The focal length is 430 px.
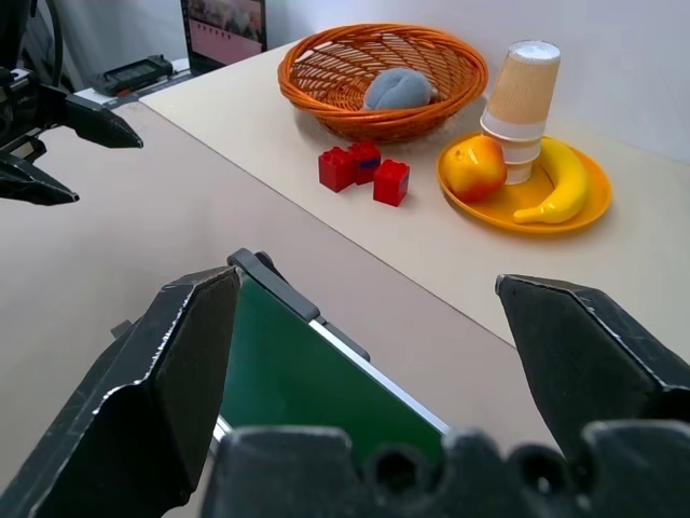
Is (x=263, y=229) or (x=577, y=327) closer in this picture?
(x=577, y=327)

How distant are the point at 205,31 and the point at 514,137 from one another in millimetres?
824

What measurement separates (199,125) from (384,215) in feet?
1.04

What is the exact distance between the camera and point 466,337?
36.1cm

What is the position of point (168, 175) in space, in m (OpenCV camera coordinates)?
(-0.210, -0.101, 0.521)

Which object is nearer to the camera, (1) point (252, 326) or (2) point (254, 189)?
(1) point (252, 326)

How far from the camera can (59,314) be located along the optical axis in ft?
1.22

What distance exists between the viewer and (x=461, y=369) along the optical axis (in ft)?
1.11

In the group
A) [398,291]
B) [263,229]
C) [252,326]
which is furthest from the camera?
[263,229]

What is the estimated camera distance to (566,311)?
7.6cm

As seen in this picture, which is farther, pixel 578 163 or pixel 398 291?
pixel 578 163

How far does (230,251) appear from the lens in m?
0.43

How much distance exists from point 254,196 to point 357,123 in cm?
14.7

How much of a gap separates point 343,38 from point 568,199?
0.43m

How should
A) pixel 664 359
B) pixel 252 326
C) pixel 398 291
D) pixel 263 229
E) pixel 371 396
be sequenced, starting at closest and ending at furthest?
1. pixel 664 359
2. pixel 371 396
3. pixel 252 326
4. pixel 398 291
5. pixel 263 229

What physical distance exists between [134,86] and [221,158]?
2.210 ft

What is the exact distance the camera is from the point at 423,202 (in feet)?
1.58

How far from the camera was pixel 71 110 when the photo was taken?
285 millimetres

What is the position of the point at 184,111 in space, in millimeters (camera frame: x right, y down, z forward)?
(-233, -219, 635)

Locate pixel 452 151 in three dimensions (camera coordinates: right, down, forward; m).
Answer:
(0.119, -0.112, 0.451)

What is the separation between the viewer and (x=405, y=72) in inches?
21.38

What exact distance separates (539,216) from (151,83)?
100.4 cm

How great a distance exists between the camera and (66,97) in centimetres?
28.2
